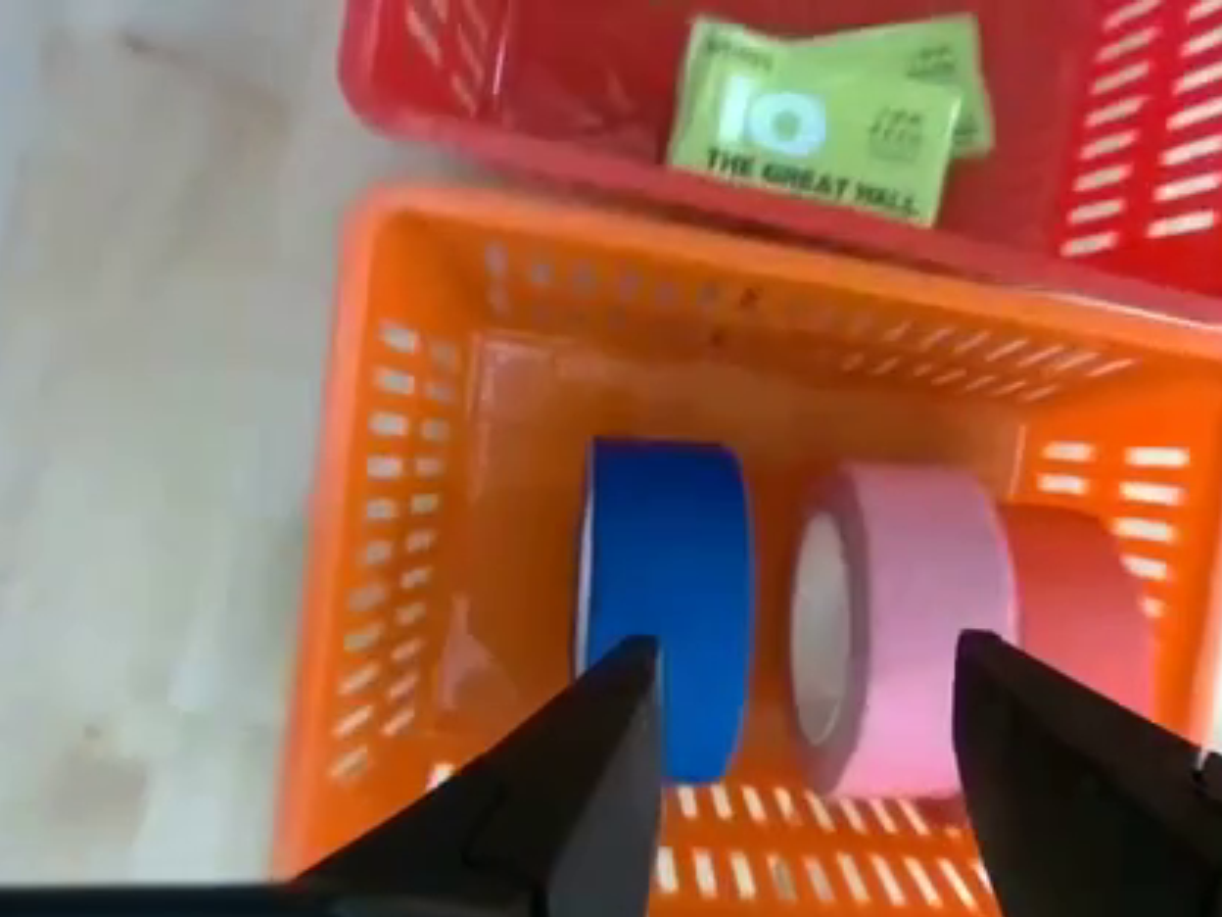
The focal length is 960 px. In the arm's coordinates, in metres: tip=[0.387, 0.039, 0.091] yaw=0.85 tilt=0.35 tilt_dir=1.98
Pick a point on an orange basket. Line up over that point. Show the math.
Orange basket: at (392, 589)
Where the gripper would land: (774, 647)
Error right in the picture ≈ -0.060 m
Error up in the picture ≈ 0.007 m
Picture right, in the arm's axes = (cos(yaw), sin(yaw)) = (cos(0.85), sin(0.85)) = (0.660, 0.751)
Picture up, in the arm's axes = (-sin(yaw), cos(yaw)) = (-0.751, 0.660)
Move = error right × picture right + error up × picture up = -0.060 × (0.660, 0.751) + 0.007 × (-0.751, 0.660) = (-0.045, -0.040) m
New position = tip + move = (0.387, 0.039) + (-0.045, -0.040) = (0.342, -0.001) m
Length of the move = √((-0.045)² + (-0.040)²) = 0.060 m
Already lined up (within 0.02 m)? 0.060 ≥ 0.02, so no
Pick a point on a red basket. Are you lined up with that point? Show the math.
Red basket: at (1141, 148)
Where the gripper would land: (774, 647)
Error right in the picture ≈ 0.084 m
Error up in the picture ≈ 0.092 m
Picture right, in the arm's axes = (cos(yaw), sin(yaw)) = (cos(0.85), sin(0.85)) = (0.660, 0.751)
Picture up, in the arm's axes = (-sin(yaw), cos(yaw)) = (-0.751, 0.660)
Move = error right × picture right + error up × picture up = 0.084 × (0.660, 0.751) + 0.092 × (-0.751, 0.660) = (-0.014, 0.124) m
New position = tip + move = (0.387, 0.039) + (-0.014, 0.124) = (0.373, 0.163) m
Length of the move = √((-0.014)² + 0.124²) = 0.125 m
Lined up (within 0.02 m)? 0.125 ≥ 0.02, so no
